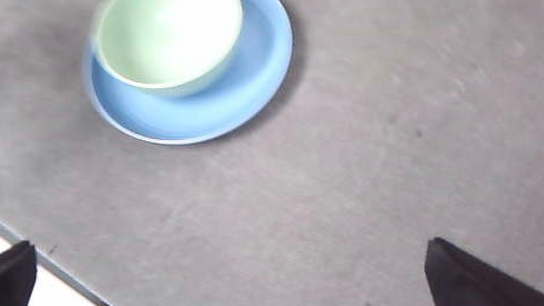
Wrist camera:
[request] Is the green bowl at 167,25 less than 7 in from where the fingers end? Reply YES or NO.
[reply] NO
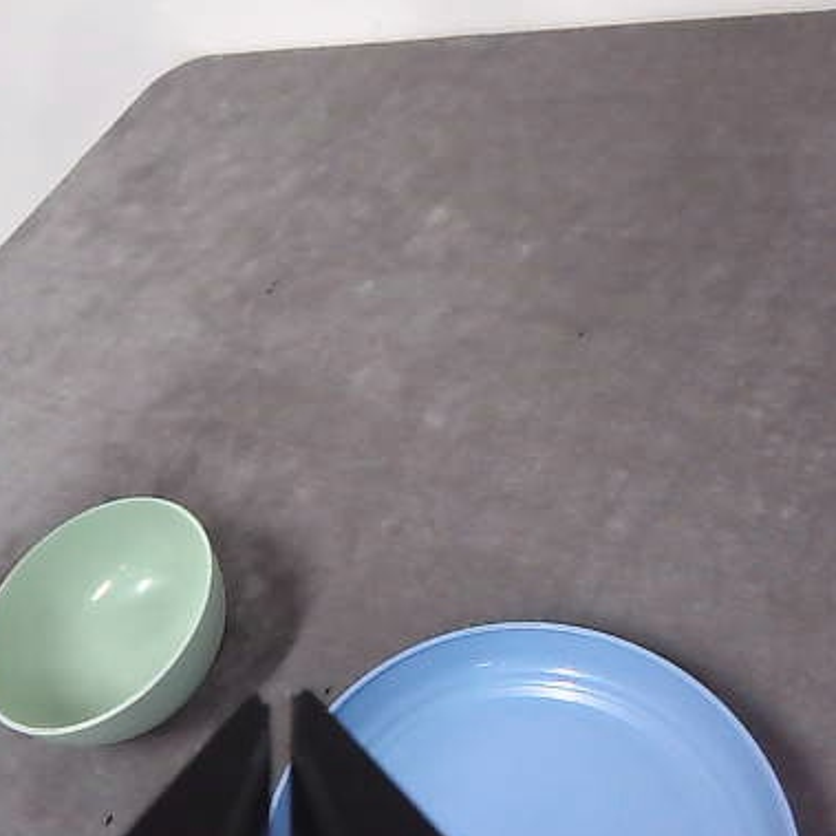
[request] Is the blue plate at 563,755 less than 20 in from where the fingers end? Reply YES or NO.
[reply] YES
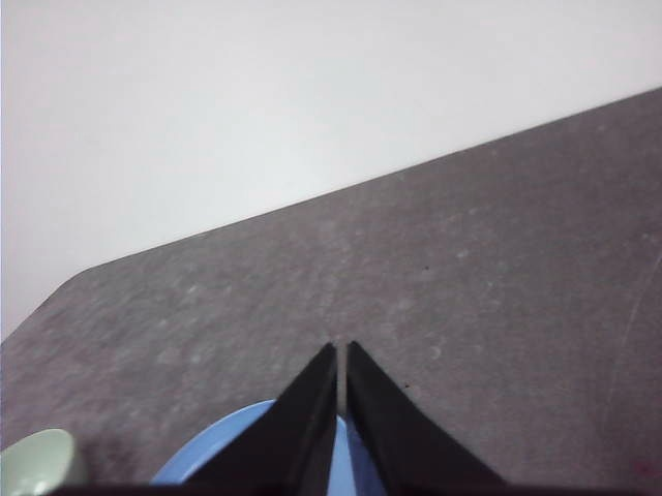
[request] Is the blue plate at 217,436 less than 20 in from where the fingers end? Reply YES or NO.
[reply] YES
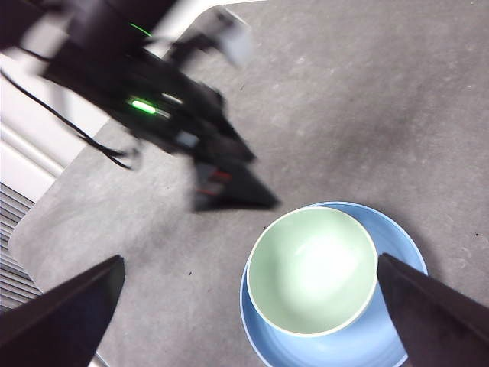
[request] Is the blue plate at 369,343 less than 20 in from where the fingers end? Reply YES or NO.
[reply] YES
